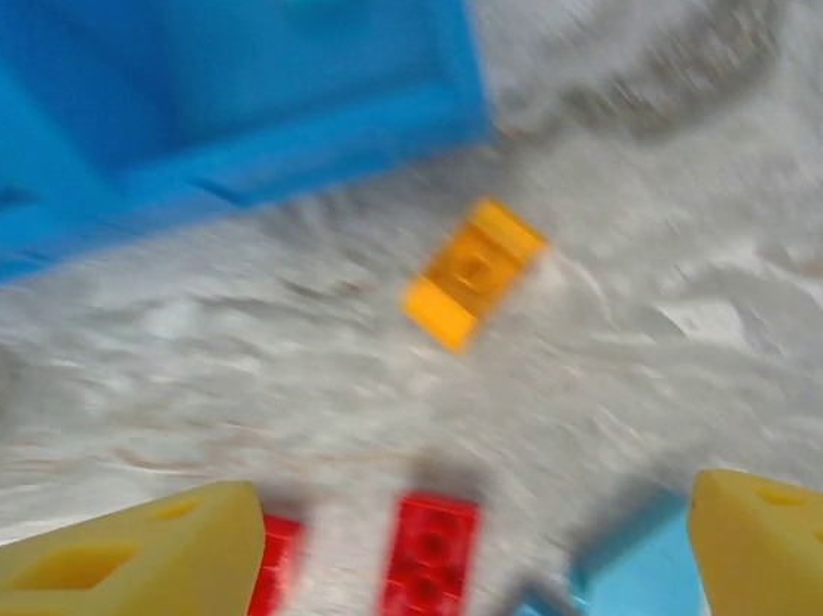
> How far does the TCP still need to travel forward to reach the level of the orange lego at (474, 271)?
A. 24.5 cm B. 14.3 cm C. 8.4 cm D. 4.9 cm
B.
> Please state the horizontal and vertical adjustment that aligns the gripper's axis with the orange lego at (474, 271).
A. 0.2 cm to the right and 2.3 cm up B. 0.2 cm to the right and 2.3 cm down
B.
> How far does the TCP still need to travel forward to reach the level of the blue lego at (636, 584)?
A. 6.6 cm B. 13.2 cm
A.
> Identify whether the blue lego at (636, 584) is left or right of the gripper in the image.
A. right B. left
A.
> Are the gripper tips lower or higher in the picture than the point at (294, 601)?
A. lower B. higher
B.
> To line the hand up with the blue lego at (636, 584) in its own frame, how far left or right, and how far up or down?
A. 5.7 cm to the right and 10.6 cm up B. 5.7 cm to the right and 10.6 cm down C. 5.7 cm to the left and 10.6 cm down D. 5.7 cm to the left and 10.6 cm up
B.
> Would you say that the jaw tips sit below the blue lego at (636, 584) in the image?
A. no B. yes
A.
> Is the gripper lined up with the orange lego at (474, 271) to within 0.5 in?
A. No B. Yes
A.
